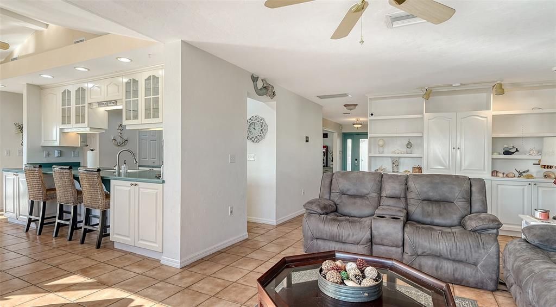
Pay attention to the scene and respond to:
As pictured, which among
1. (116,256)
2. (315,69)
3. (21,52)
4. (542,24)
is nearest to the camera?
(542,24)

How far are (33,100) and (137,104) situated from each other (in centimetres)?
269

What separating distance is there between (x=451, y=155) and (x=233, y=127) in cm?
359

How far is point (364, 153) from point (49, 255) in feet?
31.7

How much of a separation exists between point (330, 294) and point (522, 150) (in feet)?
16.1

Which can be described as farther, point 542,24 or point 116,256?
point 116,256

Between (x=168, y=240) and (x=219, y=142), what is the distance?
4.15ft

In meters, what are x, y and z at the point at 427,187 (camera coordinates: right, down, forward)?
(1.71, 0.39, 3.28)

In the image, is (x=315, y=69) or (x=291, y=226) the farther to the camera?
(x=291, y=226)

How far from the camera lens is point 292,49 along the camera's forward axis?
320 cm

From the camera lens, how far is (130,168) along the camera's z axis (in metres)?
6.35

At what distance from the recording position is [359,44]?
9.93 ft

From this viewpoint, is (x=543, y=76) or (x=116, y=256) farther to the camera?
(x=543, y=76)

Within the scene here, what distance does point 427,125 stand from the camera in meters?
4.86

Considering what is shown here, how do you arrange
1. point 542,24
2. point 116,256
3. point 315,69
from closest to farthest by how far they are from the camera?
point 542,24
point 116,256
point 315,69

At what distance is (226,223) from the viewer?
12.1 ft

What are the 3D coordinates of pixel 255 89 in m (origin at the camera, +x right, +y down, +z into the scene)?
(-0.34, -0.96, 4.29)

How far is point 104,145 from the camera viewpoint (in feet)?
19.0

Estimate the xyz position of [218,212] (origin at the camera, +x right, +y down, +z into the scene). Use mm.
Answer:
(-747, 730, 3553)

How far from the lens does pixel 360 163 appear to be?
10875 mm

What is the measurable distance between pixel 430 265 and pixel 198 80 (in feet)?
10.0

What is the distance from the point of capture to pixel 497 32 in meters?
2.68

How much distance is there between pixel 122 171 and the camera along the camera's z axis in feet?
12.9
